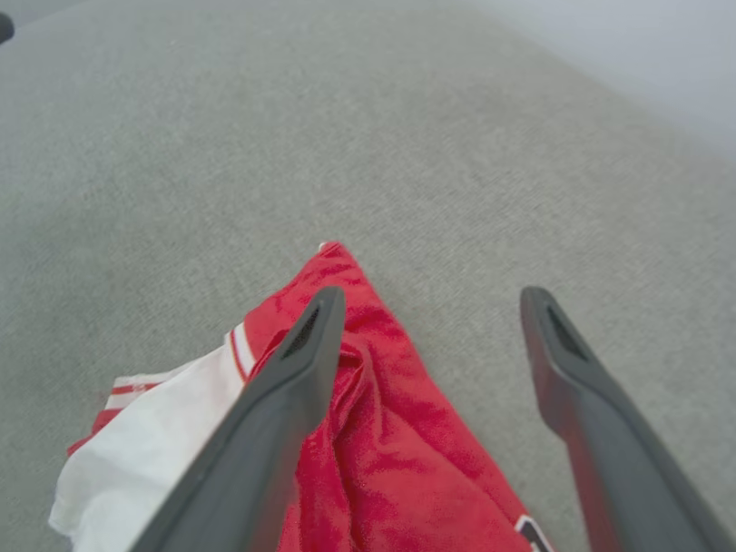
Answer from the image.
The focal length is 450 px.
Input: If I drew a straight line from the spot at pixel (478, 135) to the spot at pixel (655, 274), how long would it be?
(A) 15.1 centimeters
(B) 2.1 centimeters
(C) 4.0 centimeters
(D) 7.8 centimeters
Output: (A) 15.1 centimeters
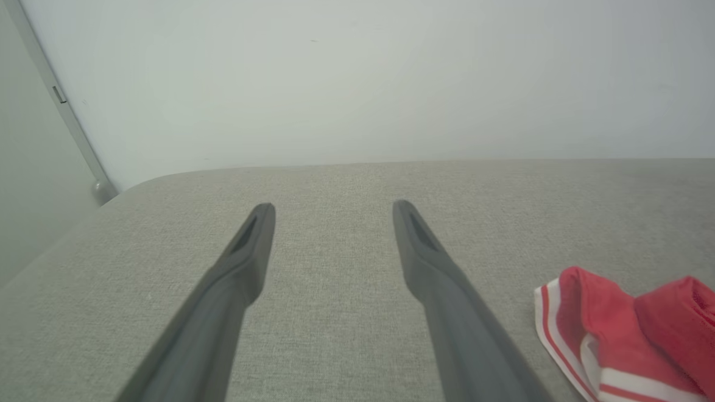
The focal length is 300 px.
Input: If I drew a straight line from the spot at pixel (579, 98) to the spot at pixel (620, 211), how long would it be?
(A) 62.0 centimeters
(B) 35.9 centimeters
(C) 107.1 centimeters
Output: (B) 35.9 centimeters
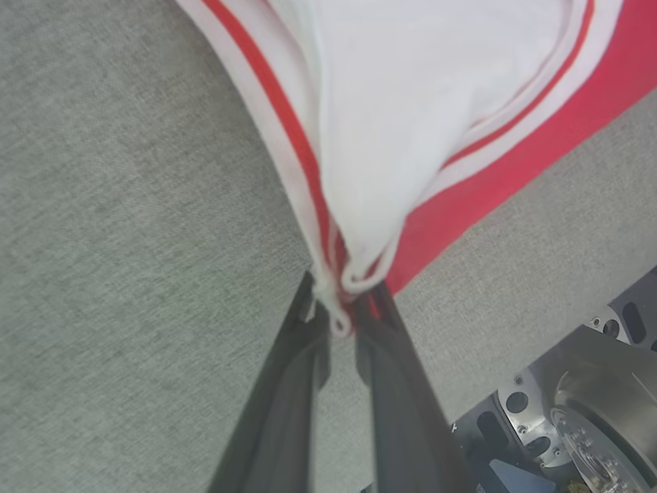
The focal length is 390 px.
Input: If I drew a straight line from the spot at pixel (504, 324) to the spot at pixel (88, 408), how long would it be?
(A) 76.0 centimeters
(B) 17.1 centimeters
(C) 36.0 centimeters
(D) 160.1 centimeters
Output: (B) 17.1 centimeters
